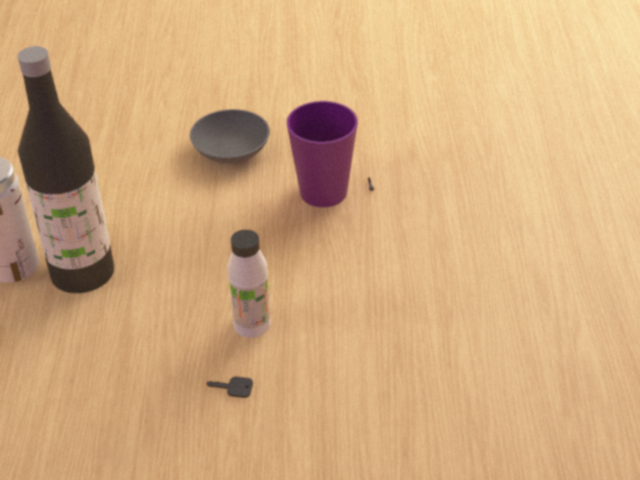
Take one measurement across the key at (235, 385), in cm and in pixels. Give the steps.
Physical size ≈ 4.8 cm
Edges: (206, 382), (251, 388)
Apparent size = √((251 - 206)² + (388 - 382)²) = 45 px
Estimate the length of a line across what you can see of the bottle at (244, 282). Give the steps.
Physical size ≈ 4.0 cm
Edges: (229, 284), (267, 281)
Apparent size = √((267 - 229)² + (284 - 281)²) = 38 px
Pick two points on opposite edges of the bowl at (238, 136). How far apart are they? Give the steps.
Physical size ≈ 10.3 cm
Edges: (190, 136), (268, 136)
Apparent size = 268 - 190 = 78 px
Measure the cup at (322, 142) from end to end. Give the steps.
Physical size ≈ 13.1 cm
Edges: (322, 101), (322, 207)
Apparent size = 207 - 101 = 106 px
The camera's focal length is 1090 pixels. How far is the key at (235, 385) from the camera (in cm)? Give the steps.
Distance from the camera = focal length · physical size / apparent size = 1090 · 4.8 / 45 = 116.3 cm
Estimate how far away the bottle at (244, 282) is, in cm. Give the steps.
Distance from the camera = focal length · physical size / apparent size = 1090 · 4.0 / 38 = 114.7 cm
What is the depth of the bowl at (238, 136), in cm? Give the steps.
Distance from the camera = focal length · physical size / apparent size = 1090 · 10.3 / 78 = 143.9 cm
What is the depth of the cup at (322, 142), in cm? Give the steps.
Distance from the camera = focal length · physical size / apparent size = 1090 · 13.1 / 106 = 134.7 cm
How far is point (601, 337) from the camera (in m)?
1.202
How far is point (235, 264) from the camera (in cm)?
114.7
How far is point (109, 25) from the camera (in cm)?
169.7
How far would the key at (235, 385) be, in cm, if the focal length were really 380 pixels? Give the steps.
Distance from the camera = focal length · physical size / apparent size = 380 · 4.8 / 45 = 40.5 cm
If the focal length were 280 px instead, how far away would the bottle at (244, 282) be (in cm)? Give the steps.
Distance from the camera = focal length · physical size / apparent size = 280 · 4.0 / 38 = 29.5 cm
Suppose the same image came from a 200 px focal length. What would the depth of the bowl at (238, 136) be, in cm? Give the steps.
Distance from the camera = focal length · physical size / apparent size = 200 · 10.3 / 78 = 26.4 cm
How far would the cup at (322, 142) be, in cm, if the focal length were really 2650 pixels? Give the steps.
Distance from the camera = focal length · physical size / apparent size = 2650 · 13.1 / 106 = 327.5 cm
